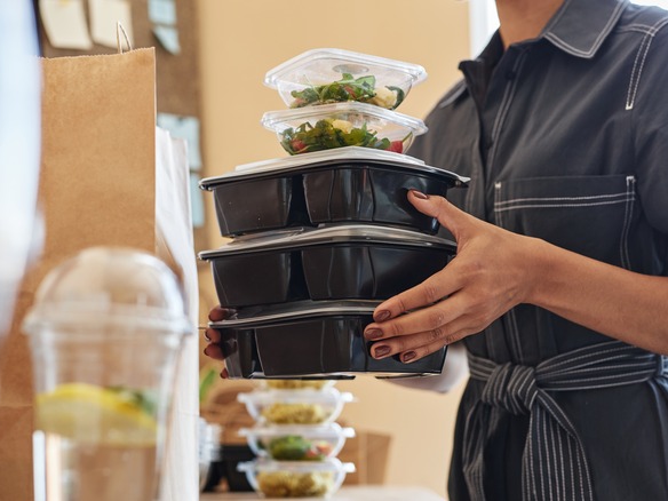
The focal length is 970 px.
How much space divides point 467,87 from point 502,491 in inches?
23.1

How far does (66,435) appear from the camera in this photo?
43 cm

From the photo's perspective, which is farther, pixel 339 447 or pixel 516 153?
pixel 339 447

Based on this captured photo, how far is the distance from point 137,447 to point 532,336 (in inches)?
32.5

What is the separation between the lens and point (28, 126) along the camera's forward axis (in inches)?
20.6

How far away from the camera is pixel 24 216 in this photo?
0.52 metres

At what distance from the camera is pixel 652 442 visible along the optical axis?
1.14 m

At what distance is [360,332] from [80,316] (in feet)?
1.70

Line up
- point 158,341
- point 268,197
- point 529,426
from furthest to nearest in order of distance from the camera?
point 529,426, point 268,197, point 158,341

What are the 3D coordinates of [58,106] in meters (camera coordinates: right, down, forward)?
(-0.27, -0.14, 0.97)

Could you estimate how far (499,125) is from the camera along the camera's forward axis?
1.29 meters

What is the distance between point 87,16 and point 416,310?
2230 mm

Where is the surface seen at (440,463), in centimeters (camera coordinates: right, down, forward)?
(31, 62, 283)

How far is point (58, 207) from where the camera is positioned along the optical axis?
3.10ft

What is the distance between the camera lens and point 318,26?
3.03 m

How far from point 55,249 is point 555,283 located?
509mm

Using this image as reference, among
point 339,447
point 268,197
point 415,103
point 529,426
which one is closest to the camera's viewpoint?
point 268,197

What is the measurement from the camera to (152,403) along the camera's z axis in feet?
1.47

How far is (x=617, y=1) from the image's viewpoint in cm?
126

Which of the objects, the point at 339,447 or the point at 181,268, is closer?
the point at 181,268

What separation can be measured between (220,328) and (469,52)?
6.73 feet

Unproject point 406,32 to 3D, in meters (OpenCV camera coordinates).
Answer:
(0.22, -0.66, 2.95)
